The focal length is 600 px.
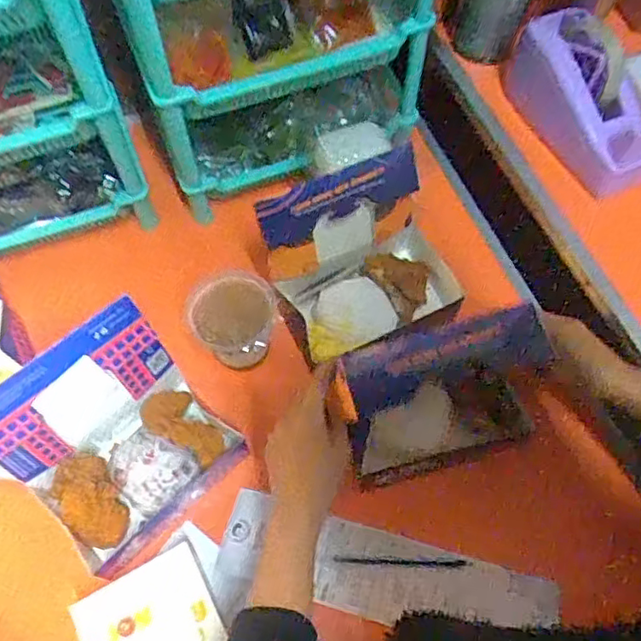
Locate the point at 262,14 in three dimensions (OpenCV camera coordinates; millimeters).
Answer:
(-62, -326, 644)

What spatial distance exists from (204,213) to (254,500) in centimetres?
38.3

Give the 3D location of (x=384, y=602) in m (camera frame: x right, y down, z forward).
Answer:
(0.060, 0.261, 0.560)

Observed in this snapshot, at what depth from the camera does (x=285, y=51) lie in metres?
0.73

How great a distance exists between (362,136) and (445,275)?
208mm

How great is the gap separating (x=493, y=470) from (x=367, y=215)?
29.7 cm

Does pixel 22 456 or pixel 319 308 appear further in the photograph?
pixel 319 308

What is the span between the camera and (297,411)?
60.6 centimetres

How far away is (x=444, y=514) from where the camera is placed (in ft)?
1.93

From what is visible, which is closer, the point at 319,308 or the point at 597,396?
the point at 597,396

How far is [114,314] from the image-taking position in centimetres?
53.0

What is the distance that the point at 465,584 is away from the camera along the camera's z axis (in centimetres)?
56.7

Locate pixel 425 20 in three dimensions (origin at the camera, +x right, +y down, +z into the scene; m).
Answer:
(0.122, -0.348, 0.700)

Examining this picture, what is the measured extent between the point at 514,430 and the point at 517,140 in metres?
0.38

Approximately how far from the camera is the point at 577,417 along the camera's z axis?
560 mm

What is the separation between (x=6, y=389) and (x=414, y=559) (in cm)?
39.8

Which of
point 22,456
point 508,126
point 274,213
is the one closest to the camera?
point 22,456

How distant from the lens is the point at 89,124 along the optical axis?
1.951ft

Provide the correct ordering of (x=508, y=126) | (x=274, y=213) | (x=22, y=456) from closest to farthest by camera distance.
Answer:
1. (x=22, y=456)
2. (x=274, y=213)
3. (x=508, y=126)

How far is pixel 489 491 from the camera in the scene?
588 mm

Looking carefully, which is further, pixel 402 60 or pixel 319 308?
pixel 402 60

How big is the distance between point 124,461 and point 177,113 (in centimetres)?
35.1

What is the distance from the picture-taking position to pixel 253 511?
588 mm
